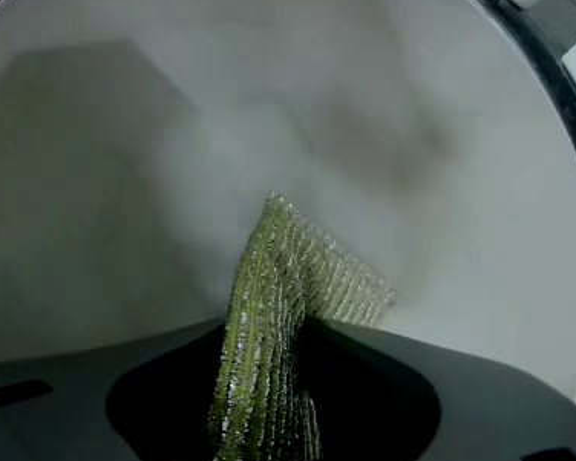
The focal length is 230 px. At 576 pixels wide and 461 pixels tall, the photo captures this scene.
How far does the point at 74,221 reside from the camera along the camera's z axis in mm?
105

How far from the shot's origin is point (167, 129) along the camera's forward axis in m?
0.12

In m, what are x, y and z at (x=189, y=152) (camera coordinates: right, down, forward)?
(-0.056, -0.044, 0.120)

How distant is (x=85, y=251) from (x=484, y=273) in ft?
0.78

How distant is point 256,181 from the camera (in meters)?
0.13

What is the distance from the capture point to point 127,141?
109 millimetres

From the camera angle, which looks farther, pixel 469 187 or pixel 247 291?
pixel 469 187

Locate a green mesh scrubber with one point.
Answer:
[284, 314]

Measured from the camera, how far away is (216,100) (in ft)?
0.39

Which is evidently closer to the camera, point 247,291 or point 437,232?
point 247,291

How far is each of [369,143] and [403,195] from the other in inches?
1.59

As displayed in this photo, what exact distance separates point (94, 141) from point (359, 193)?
0.527ft

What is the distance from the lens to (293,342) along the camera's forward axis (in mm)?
103

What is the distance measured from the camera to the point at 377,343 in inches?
2.99

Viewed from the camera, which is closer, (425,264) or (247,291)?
(247,291)

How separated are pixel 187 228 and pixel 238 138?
0.195 feet

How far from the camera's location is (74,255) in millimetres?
103

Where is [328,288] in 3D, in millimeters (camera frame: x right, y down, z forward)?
(21, 31, 121)
